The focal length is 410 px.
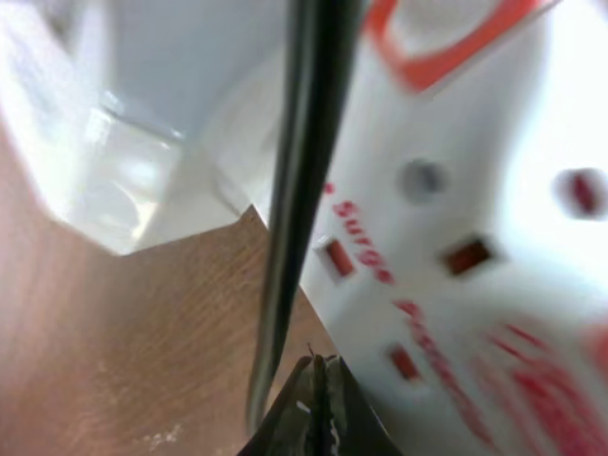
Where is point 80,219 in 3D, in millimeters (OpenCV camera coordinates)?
(-36, -1, 69)

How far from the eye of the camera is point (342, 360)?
0.084 m

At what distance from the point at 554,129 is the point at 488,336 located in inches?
1.22

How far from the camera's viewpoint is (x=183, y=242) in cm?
16.2

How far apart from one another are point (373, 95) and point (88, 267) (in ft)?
0.718

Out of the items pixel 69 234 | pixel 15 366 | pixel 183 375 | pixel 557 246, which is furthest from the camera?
pixel 15 366

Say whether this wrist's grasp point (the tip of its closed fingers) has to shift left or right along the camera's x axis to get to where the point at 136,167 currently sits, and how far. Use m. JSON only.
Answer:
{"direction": "left", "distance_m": 0.029}

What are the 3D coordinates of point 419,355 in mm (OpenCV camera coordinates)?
(20, 22, 70)

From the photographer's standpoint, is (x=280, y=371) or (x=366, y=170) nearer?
(x=366, y=170)

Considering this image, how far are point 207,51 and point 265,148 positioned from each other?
2.3 centimetres

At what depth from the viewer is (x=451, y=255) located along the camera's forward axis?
6.1 centimetres

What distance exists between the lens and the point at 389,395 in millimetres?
76

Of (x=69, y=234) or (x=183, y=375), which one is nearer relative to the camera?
(x=183, y=375)

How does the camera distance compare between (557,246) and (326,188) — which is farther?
(326,188)

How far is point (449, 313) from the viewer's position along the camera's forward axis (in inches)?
2.53

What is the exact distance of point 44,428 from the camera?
1.325ft

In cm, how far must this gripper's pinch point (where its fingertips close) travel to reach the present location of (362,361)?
2.0

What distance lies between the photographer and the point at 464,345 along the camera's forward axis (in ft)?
0.209

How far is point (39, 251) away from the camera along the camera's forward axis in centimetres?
28.2

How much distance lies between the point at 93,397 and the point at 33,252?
10.7cm

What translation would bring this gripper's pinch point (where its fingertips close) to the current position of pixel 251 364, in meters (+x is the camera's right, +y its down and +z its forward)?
(-0.024, 0.015, 0.056)

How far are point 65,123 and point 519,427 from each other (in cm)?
7.9

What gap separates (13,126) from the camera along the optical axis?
73 millimetres

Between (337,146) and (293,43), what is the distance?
0.057 ft

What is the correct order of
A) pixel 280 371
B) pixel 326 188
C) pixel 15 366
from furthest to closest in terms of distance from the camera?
pixel 15 366, pixel 280 371, pixel 326 188

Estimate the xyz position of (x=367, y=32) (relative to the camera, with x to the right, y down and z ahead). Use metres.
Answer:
(0.010, -0.029, 0.060)

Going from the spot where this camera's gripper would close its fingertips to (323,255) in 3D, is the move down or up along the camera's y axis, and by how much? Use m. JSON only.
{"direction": "up", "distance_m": 0.029}
